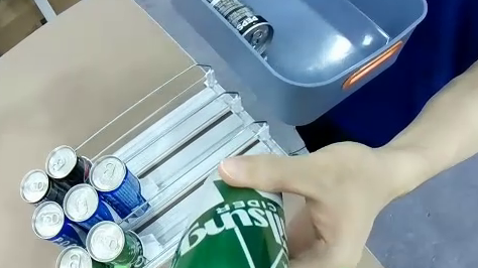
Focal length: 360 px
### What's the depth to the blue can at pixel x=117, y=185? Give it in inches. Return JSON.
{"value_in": 18.0}

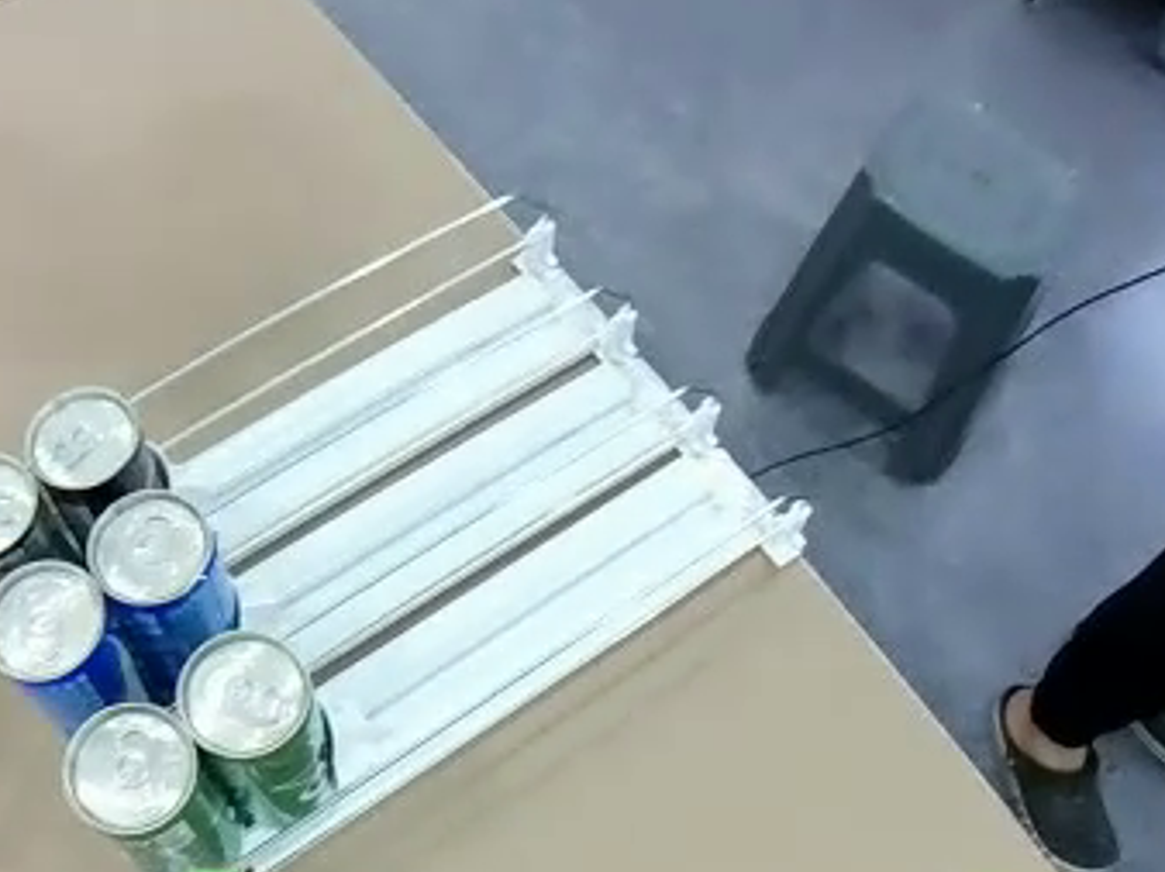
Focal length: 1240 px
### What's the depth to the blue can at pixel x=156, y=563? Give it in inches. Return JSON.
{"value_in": 19.0}

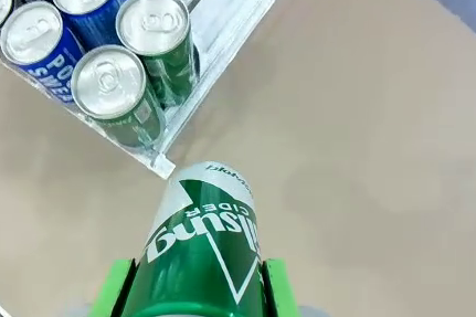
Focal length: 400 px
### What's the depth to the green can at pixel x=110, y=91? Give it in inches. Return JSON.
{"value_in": 10.2}

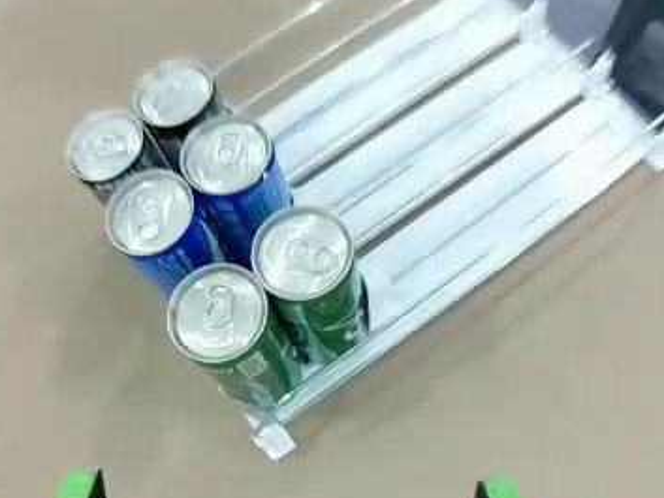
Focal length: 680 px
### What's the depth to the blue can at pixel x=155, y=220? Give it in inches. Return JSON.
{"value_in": 14.1}

